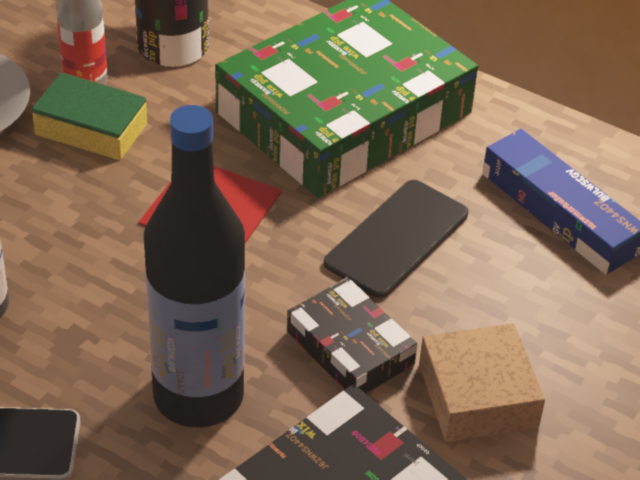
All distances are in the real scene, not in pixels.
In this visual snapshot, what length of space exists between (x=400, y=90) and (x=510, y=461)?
0.401 meters

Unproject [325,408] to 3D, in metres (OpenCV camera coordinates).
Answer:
(0.004, 0.137, 1.279)

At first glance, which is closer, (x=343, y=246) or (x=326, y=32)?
(x=343, y=246)

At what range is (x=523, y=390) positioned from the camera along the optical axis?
4.205 ft

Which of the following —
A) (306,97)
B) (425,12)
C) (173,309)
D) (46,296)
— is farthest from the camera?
(425,12)

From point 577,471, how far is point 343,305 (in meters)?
0.242

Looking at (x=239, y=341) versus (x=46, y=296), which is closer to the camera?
(x=239, y=341)

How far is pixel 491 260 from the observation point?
4.711ft

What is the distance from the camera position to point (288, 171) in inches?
59.22

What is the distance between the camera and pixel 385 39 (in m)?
1.558

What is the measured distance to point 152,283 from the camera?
119.0cm

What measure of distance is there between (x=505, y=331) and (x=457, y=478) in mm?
150

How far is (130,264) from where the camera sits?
141.5 centimetres

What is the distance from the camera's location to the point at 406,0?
3234 mm

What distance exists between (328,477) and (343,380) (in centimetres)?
11.0

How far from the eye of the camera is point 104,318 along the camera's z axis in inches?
53.89

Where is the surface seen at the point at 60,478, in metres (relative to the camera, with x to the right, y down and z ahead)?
(-0.204, 0.188, 1.241)

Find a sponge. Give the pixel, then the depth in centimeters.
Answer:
(90, 116), 150.1 centimeters
